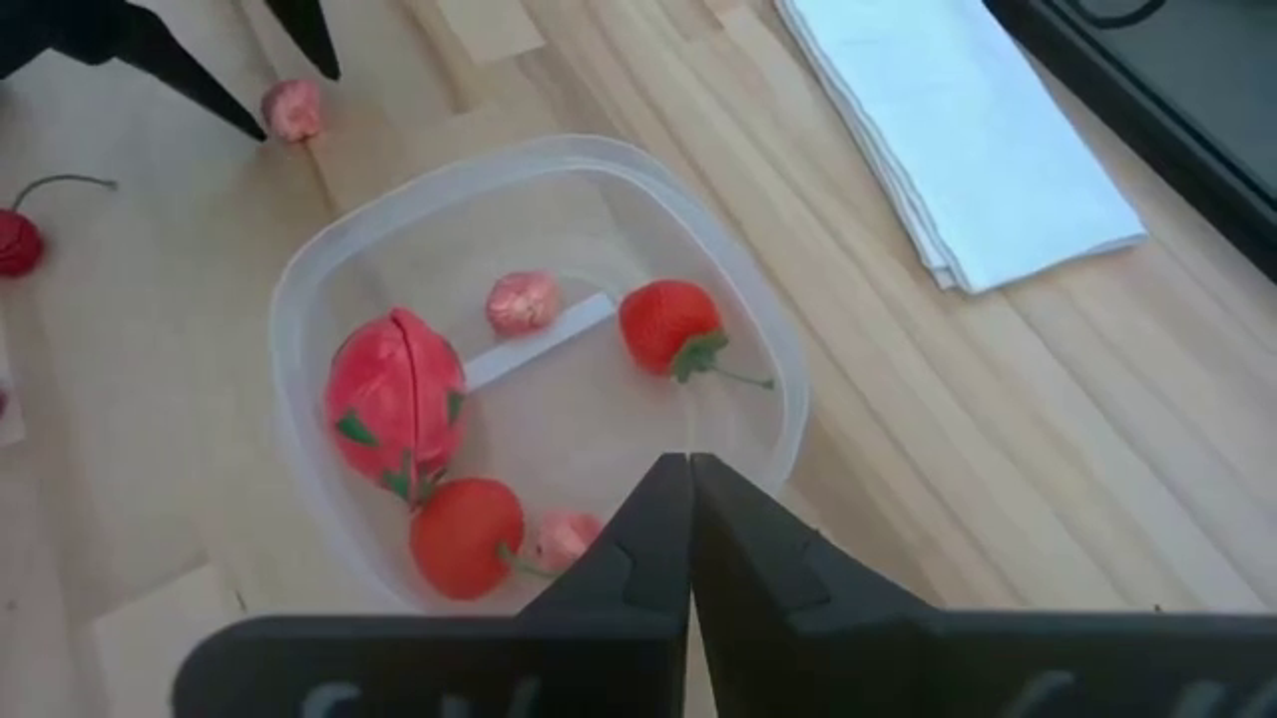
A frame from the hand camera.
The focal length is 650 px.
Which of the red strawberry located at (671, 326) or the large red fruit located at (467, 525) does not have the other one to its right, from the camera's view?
The red strawberry
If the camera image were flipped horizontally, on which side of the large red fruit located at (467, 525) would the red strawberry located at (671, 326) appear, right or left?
Left
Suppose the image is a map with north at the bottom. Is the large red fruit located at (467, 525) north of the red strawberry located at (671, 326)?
Yes
